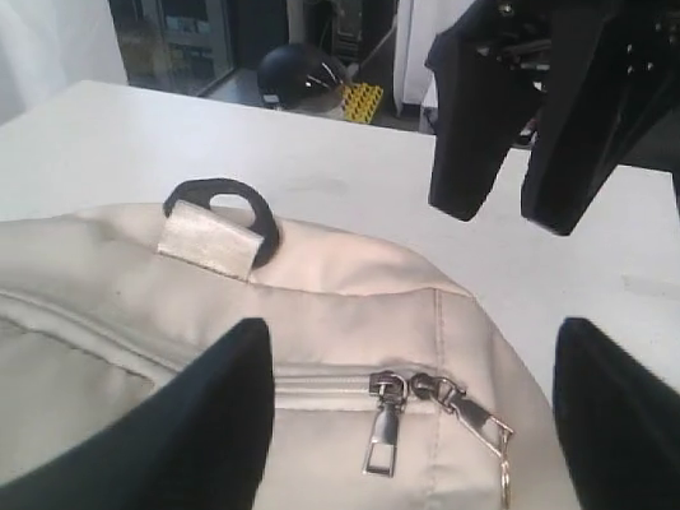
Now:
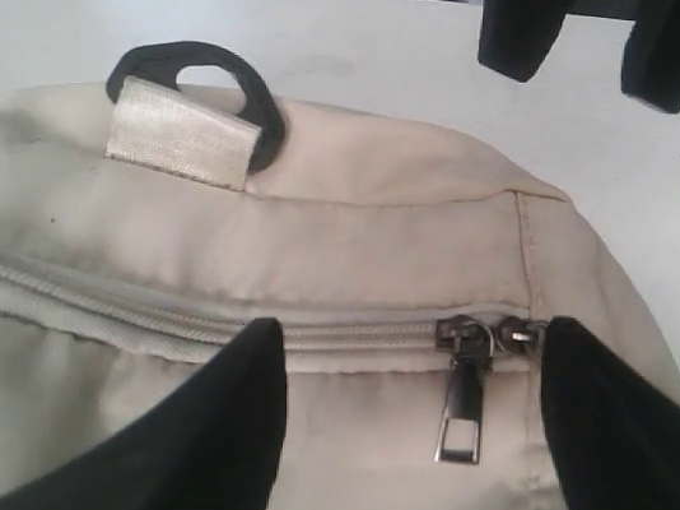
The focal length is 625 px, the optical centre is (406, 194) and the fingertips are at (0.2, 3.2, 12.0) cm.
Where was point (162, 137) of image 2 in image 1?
[196, 241]
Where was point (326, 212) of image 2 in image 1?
[303, 298]
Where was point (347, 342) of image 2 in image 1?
[310, 388]
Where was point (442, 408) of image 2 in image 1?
[370, 436]
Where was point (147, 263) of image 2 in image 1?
[177, 327]
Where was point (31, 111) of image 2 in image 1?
[110, 220]
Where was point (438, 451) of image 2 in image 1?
[365, 466]
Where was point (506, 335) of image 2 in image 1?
[416, 385]
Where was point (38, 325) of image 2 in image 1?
[106, 361]
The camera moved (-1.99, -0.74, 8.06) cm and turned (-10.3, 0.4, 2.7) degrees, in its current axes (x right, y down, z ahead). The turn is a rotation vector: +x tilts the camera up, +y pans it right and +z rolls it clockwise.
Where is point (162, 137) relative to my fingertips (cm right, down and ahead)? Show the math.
Match in image 1: (196, 241)
Lens distortion: small
Corrected for the turn = (196, 241) rotated by (10.3, -0.4, -2.7) degrees = (191, 138)
Shift in x = 191 - 162 = 29 px
Pixels from centre = 191 - 406 = -215 px
Depth = (focal length * move right - pixels from centre * move ahead) / shift = (625 * (-1.99) - (-215) * 8.06) / 29 = (-1243.75 - (-1732.9)) / 29 = 489.15 / 29 = 16.9 cm
Right of the camera = (x - centre x) * depth / focal length = (162 - 406) * 16.9 / 625 = -6.6 cm
Down from the camera = (y - centre y) * depth / focal length = (137 - 194) * 16.9 / 625 = -1.5 cm
Offset = (right, down, depth) - fingertips = (-6.6, -1.5, 16.9) - (0.2, 3.2, 12.0) = (-6.8, -4.7, 4.9) cm
Is that point where the fingertips would close? no
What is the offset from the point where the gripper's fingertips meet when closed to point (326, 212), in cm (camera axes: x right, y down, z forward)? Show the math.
Match in image 1: (303, 298)
Lens distortion: small
Corrected for the turn = (303, 298) rotated by (10.3, -0.4, -2.7) degrees = (302, 190)
Shift in x = 302 - 326 = -24 px
Pixels from centre = 302 - 406 = -104 px
Depth = (focal length * move right - pixels from centre * move ahead) / shift = (625 * (-1.99) - (-104) * 8.06) / (-24) = (-1243.75 - (-838.24)) / (-24) = -405.51 / (-24) = 16.9 cm
Right of the camera = (x - centre x) * depth / focal length = (326 - 406) * 16.9 / 625 = -2.2 cm
Down from the camera = (y - centre y) * depth / focal length = (212 - 194) * 16.9 / 625 = 0.5 cm
Offset = (right, down, depth) - fingertips = (-2.2, 0.5, 16.9) - (0.2, 3.2, 12.0) = (-2.4, -2.7, 4.9) cm
Is that point where the fingertips would close? no
